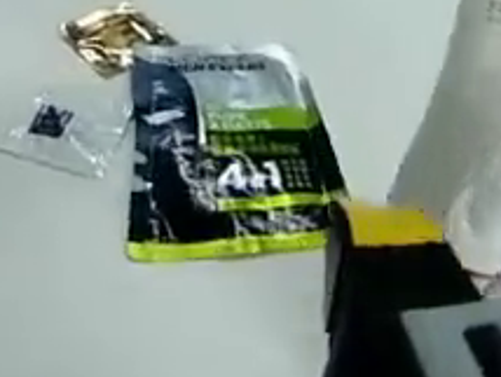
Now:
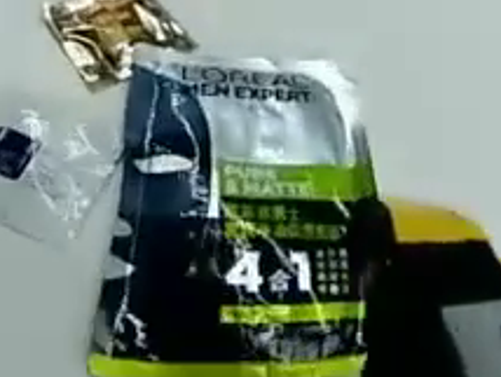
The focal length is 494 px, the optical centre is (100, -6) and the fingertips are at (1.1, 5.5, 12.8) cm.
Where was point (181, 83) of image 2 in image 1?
[169, 65]
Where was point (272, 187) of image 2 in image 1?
[243, 123]
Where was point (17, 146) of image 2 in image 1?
[56, 116]
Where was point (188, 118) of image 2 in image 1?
[176, 87]
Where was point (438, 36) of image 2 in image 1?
[367, 18]
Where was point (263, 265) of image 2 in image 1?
[244, 172]
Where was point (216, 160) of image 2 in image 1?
[201, 110]
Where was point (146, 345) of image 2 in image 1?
[167, 231]
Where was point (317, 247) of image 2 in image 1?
[282, 158]
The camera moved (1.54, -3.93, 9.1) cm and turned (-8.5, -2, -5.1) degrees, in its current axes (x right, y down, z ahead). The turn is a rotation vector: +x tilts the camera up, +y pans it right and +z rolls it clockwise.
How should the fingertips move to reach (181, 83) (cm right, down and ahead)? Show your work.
Same point in image 1: (169, 65)
Lens distortion: small
With the camera's turn undone = (169, 65) rotated by (8.5, 2, 5.1) degrees = (183, -2)
Disparity in y = -2 - 83 = -85 px
Pixels from centre = -2 - (-6) = 4 px
Depth = (focal length * move down - pixels from centre * move ahead) / disparity = (494 * (-3.93) - 4 * 9.1) / (-85) = (-1941.42 - 36.4) / (-85) = -1977.82 / (-85) = 23.3 cm
Right of the camera = (x - centre x) * depth / focal length = (181 - 100) * 23.3 / 494 = 3.8 cm
Down from the camera = (y - centre y) * depth / focal length = (83 - (-6)) * 23.3 / 494 = 4.2 cm
Offset = (right, down, depth) - fingertips = (3.8, 4.2, 23.3) - (1.1, 5.5, 12.8) = (2.7, -1.3, 10.5) cm
Would closing now pinch that exact spot? no
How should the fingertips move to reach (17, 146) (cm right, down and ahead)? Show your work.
Same point in image 1: (56, 116)
Lens distortion: small
With the camera's turn undone = (56, 116) rotated by (8.5, 2, 5.1) degrees = (67, 37)
Disparity in y = 37 - 146 = -109 px
Pixels from centre = 37 - (-6) = 43 px
Depth = (focal length * move down - pixels from centre * move ahead) / disparity = (494 * (-3.93) - 43 * 9.1) / (-109) = (-1941.42 - 391.3) / (-109) = -2332.72 / (-109) = 21.4 cm
Right of the camera ~ -3.8 cm
Down from the camera ~ 6.9 cm
Offset = (right, down, depth) - fingertips = (-3.8, 6.9, 21.4) - (1.1, 5.5, 12.8) = (-4.9, 1.4, 8.6) cm
Would closing now pinch that exact spot? no
